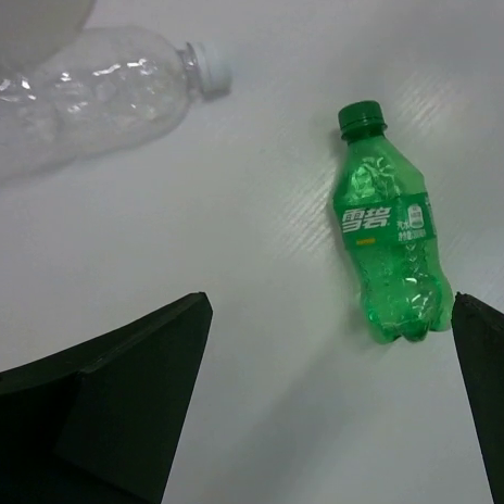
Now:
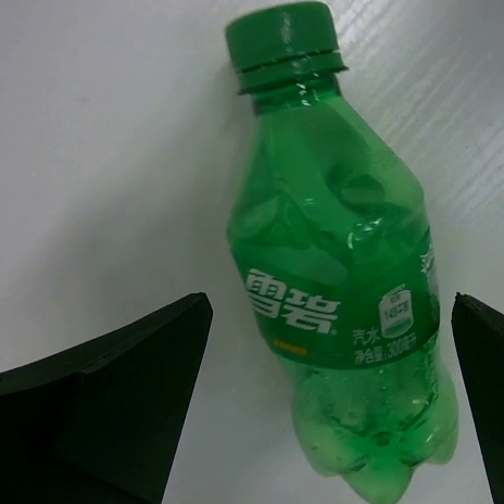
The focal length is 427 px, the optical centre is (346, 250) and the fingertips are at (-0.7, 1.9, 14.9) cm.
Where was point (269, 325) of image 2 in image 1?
[354, 235]
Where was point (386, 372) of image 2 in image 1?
[413, 250]
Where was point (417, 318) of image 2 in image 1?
[425, 223]
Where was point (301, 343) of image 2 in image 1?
[371, 236]
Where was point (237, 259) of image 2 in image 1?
[337, 210]
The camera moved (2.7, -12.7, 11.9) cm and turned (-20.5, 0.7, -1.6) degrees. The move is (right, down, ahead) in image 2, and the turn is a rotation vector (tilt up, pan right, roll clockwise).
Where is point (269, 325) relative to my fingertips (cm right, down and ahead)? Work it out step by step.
Same point in image 1: (354, 235)
Lens distortion: small
Without the rotation = (354, 235) rotated by (20.5, -0.7, 1.6) degrees = (352, 73)
Disparity in y = 73 - 325 = -252 px
Pixels from centre = 73 - 250 = -177 px
Depth = (focal length · move down - pixels from centre · move ahead) / disparity = (427 · (-12.7) - (-177) · 11.9) / (-252) = (-5422.9 - (-2106.3)) / (-252) = -3316.6 / (-252) = 13.2 cm
Right of the camera = (x - centre x) · depth / focal length = (269 - 346) · 13.2 / 427 = -2.4 cm
Down from the camera = (y - centre y) · depth / focal length = (325 - 250) · 13.2 / 427 = 2.3 cm
From the fingertips = (right, down, depth) - fingertips = (-2.4, 2.3, 13.2) - (-0.7, 1.9, 14.9) = (-1.7, 0.4, -1.7) cm
Between the fingers? maybe
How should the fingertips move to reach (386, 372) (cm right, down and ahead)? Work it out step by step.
Same point in image 1: (413, 250)
Lens distortion: small
Without the rotation = (413, 250) rotated by (20.5, -0.7, 1.6) degrees = (414, 93)
Disparity in y = 93 - 372 = -279 px
Pixels from centre = 93 - 250 = -157 px
Depth = (focal length · move down - pixels from centre · move ahead) / disparity = (427 · (-12.7) - (-157) · 11.9) / (-279) = (-5422.9 - (-1868.3)) / (-279) = -3554.6 / (-279) = 12.7 cm
Right of the camera = (x - centre x) · depth / focal length = (386 - 346) · 12.7 / 427 = 1.2 cm
Down from the camera = (y - centre y) · depth / focal length = (372 - 250) · 12.7 / 427 = 3.6 cm
From the fingertips = (right, down, depth) - fingertips = (1.2, 3.6, 12.7) - (-0.7, 1.9, 14.9) = (1.9, 1.7, -2.2) cm
Between the fingers? maybe
